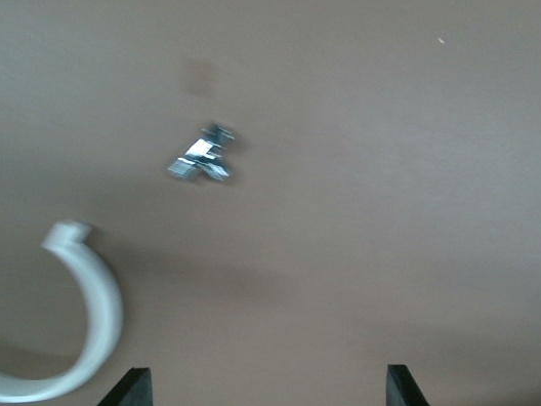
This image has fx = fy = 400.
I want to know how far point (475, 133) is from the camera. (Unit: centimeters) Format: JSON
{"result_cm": 35.8}
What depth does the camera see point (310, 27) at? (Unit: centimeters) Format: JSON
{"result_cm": 34.9}
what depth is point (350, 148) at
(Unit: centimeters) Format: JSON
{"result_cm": 36.0}
